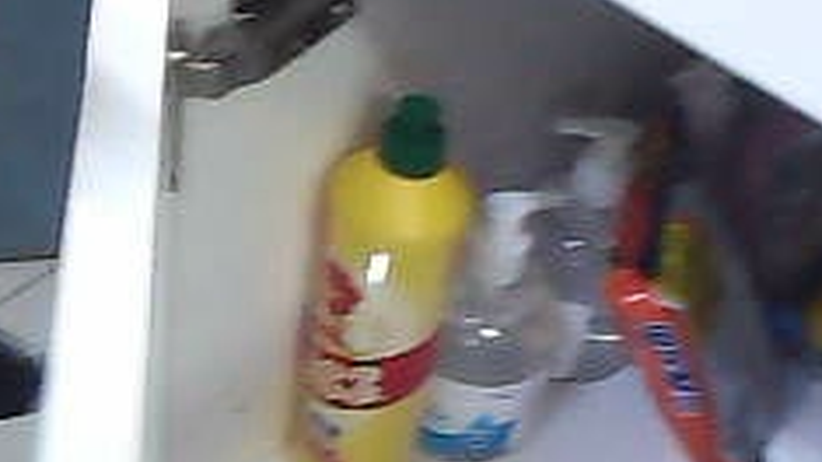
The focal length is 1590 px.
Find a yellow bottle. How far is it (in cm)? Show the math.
Position in the image: (393, 204)
Edge pixels: (313, 284), (442, 315)
Size in pixels = √((442 - 313)² + (315 - 284)²) = 133 px
Actual size ≈ 5.8 cm
Distance from the camera = focal length × actual size / size in pixels = 1590 × 5.8 / 133 = 69.3 cm
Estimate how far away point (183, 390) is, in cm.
69.7
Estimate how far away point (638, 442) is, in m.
0.85
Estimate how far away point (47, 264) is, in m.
1.59
